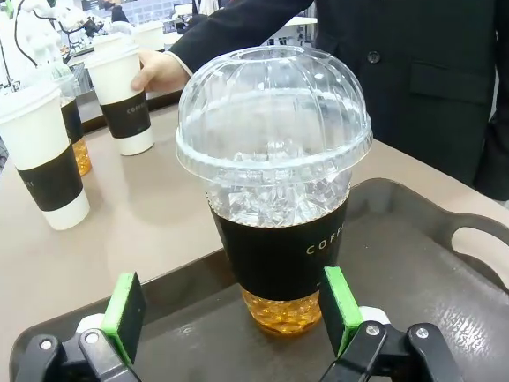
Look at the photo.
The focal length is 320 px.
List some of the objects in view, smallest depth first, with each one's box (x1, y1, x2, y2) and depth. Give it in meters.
clear plastic cup: [176, 46, 372, 334], 0.118 m
clear plastic cup: [55, 75, 92, 176], 0.379 m

